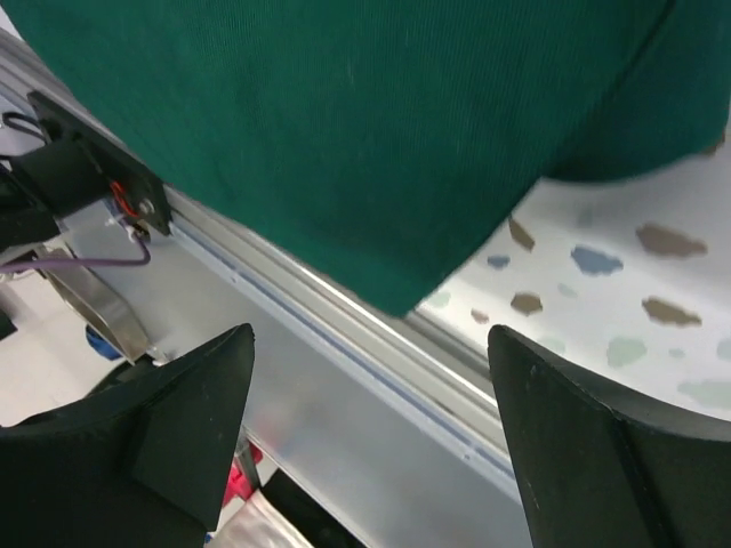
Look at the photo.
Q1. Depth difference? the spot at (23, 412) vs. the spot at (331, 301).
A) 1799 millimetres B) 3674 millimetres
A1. A

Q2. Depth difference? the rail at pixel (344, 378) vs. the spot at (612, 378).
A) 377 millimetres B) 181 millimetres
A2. B

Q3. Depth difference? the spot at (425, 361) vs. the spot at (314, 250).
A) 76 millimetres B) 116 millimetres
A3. B

